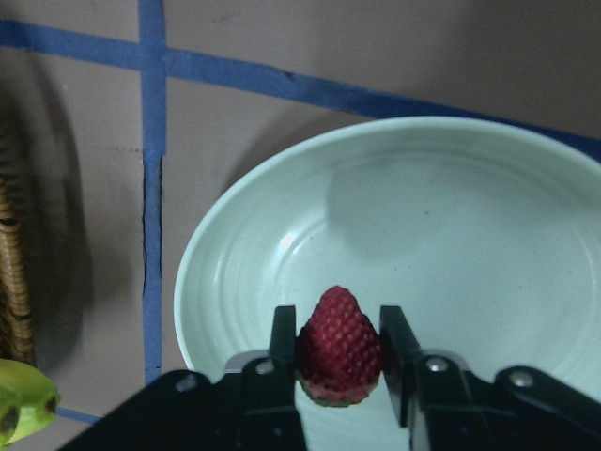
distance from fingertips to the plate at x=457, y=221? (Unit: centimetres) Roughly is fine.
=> approx. 6 centimetres
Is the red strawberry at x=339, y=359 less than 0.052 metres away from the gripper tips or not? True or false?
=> true
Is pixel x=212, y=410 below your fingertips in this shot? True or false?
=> true
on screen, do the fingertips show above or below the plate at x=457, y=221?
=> below
